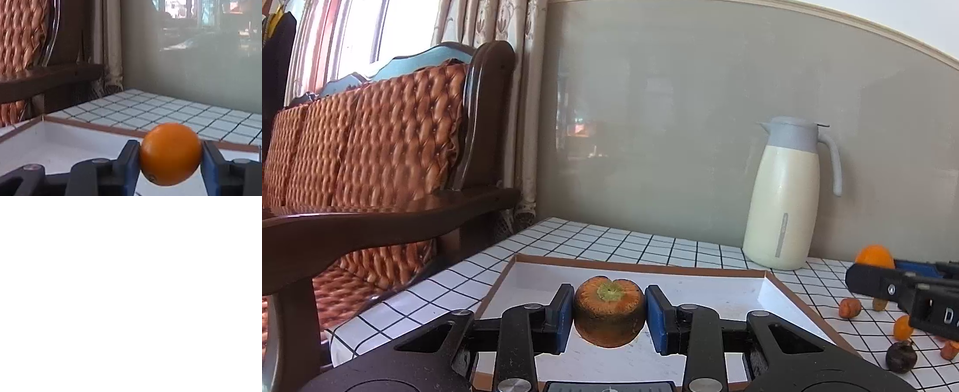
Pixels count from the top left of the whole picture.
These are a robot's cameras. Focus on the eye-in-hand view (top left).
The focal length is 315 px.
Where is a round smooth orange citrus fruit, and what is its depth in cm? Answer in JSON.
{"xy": [171, 155], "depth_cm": 12.5}
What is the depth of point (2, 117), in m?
0.785
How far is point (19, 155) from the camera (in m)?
0.403
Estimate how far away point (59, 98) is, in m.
0.731
